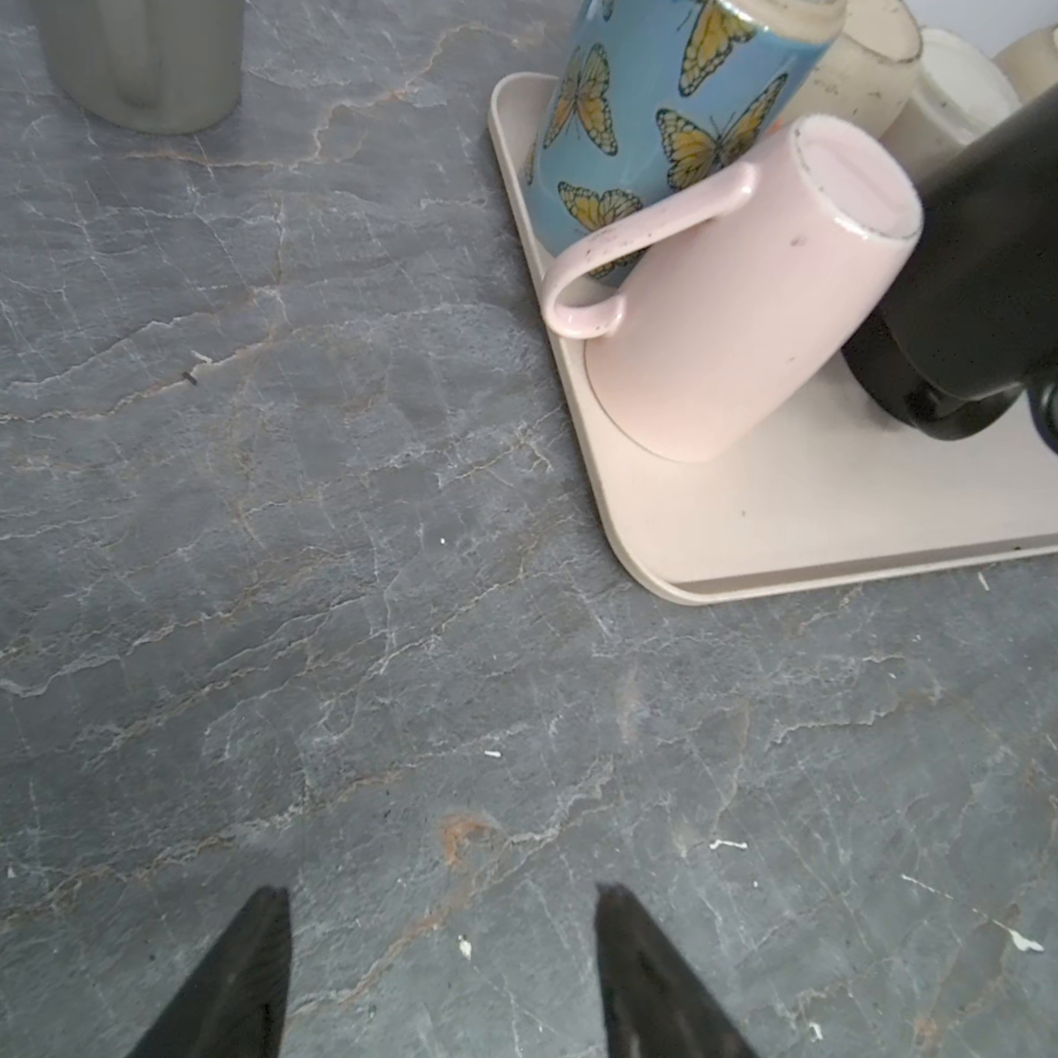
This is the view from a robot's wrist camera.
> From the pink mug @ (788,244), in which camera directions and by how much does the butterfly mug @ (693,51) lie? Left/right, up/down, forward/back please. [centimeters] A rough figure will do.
left by 2 centimeters / up by 7 centimeters / forward by 2 centimeters
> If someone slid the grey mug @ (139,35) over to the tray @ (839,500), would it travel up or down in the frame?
down
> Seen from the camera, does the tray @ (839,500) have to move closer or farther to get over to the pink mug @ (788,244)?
closer
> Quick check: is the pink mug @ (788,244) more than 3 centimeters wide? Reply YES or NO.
YES
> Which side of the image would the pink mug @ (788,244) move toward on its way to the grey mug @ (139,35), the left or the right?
left
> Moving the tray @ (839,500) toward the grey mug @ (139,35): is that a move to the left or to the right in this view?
left
